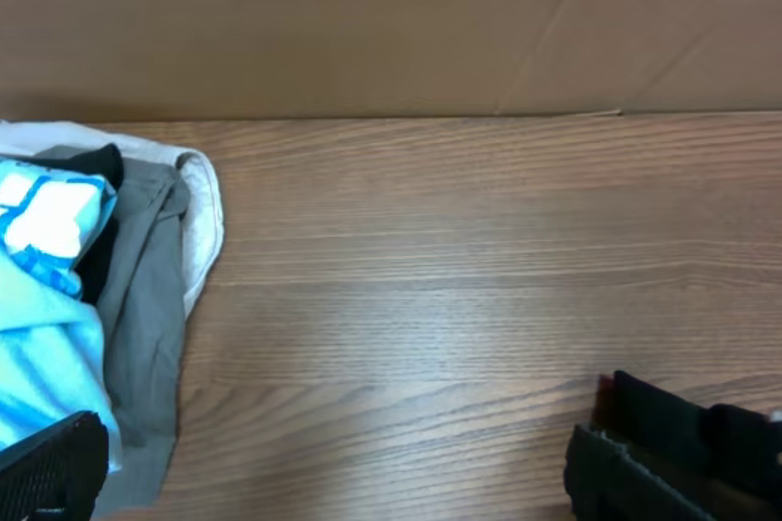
- The grey garment at x=140, y=296 would end up on which side, right or left, if the picture were turned through 360°?
= left
- Is less or more of the grey garment at x=140, y=296 found on the photo's left half than on its right half?
= more
